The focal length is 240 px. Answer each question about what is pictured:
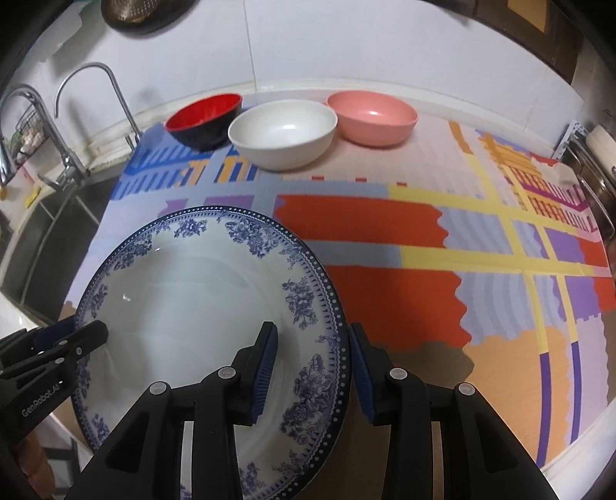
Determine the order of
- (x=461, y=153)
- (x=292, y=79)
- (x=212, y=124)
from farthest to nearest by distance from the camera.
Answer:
(x=292, y=79) > (x=461, y=153) > (x=212, y=124)

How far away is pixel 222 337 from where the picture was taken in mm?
136

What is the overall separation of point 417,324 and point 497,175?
1.009ft

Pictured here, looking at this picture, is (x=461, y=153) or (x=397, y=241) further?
(x=461, y=153)

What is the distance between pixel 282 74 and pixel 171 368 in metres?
0.445

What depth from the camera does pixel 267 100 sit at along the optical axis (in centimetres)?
34.8

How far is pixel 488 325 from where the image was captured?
0.169 m

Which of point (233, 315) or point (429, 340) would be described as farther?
point (429, 340)

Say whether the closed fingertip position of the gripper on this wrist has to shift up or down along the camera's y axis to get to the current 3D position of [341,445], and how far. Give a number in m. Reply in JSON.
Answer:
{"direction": "down", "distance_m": 0.092}

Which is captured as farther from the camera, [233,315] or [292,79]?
[292,79]

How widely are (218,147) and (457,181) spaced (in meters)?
0.350

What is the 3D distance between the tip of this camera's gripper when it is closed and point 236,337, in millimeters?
47

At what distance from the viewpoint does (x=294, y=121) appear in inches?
11.09

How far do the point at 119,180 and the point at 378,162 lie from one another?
42.3 centimetres

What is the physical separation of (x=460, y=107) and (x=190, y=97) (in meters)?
0.525

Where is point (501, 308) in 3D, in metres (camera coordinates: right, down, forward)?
(0.186, 0.043, 0.176)

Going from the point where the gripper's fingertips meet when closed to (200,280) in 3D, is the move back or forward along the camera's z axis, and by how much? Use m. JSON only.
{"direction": "forward", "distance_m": 0.025}

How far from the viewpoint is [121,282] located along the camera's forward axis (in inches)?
5.78

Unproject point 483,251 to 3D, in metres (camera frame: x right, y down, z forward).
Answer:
(0.186, -0.015, 0.208)

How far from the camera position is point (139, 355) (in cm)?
12.9

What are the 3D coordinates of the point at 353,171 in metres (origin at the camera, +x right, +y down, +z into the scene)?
(0.050, -0.112, 0.267)

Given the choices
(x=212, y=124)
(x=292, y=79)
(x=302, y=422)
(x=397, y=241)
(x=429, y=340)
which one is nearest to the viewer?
(x=302, y=422)

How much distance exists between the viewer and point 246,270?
0.486ft

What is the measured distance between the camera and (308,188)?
0.254m

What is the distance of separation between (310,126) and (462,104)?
323 mm

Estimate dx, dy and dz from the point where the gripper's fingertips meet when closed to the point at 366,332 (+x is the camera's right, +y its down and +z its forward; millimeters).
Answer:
(41, 15, 46)

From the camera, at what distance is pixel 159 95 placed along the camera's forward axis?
314 mm
